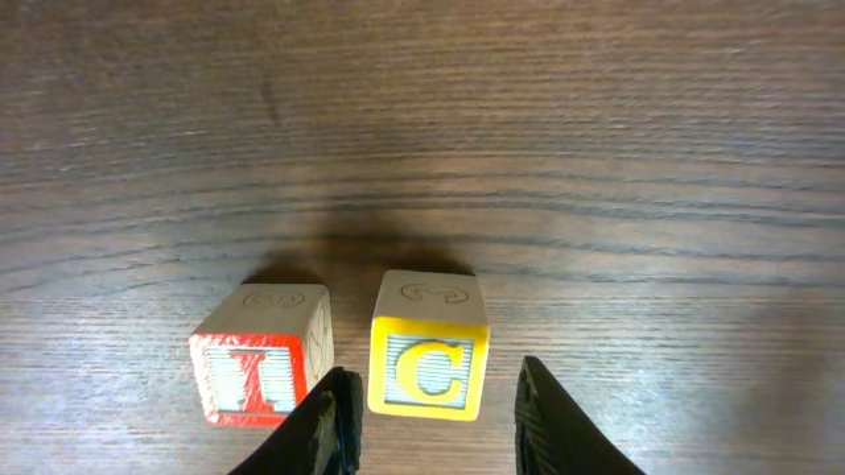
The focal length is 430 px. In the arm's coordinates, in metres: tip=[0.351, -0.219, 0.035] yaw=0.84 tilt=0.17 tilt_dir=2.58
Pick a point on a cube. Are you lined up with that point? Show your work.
Cube: pixel (429, 342)
Going straight down, the gripper lands at: (421, 353)
Offset right in the picture ≈ 0.002 m
Offset up in the picture ≈ 0.003 m
Picture right, in the arm's axes = (cos(yaw), sin(yaw)) = (cos(0.84), sin(0.84)) = (0.667, 0.745)
Picture up, in the arm's axes = (-sin(yaw), cos(yaw)) = (-0.745, 0.667)
Move = offset right · picture right + offset up · picture up = 0.002 · (0.667, 0.745) + 0.003 · (-0.745, 0.667) = (-0.001, 0.003) m
New position = tip + move = (0.351, -0.219) + (-0.001, 0.003) = (0.350, -0.216) m
Distance to move = √((-0.001)² + 0.003²) = 0.003 m
Lined up (within 0.02 m)? 0.003 < 0.02, so yes
